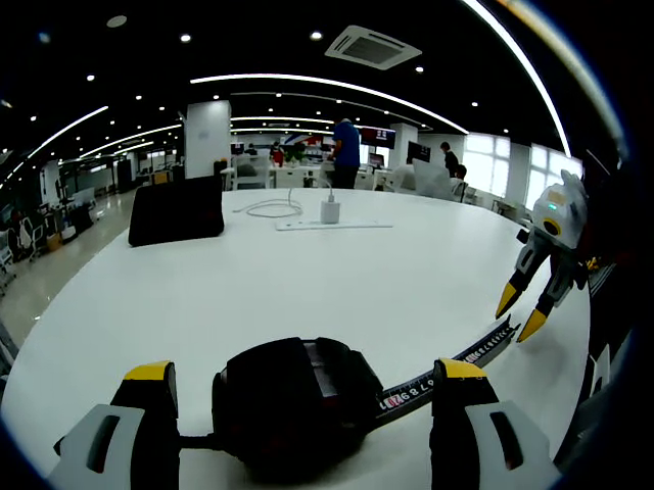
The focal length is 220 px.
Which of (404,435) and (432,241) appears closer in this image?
(404,435)

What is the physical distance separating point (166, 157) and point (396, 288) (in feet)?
20.963

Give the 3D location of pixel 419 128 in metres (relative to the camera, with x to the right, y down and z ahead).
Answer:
(3.195, -4.087, 5.323)

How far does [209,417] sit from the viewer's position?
0.368ft

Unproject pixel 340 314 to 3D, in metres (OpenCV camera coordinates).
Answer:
(0.026, 0.060, 0.230)

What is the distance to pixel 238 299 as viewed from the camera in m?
0.242

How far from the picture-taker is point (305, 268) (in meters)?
0.317

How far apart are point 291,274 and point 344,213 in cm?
38.0

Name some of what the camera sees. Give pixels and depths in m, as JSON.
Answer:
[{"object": "case", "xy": [297, 403], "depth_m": 0.060}, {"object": "blade", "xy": [411, 394], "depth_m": 0.131}]

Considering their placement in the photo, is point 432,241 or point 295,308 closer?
point 295,308

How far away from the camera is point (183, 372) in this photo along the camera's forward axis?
5.59 inches

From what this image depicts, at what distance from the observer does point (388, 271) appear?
1.072 feet

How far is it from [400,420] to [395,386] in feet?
0.095

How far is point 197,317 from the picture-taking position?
0.204 meters

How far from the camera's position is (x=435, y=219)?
69.2 centimetres

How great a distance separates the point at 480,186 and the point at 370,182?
3.377 meters

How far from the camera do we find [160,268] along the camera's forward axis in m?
0.285

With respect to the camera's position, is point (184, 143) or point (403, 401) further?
point (184, 143)
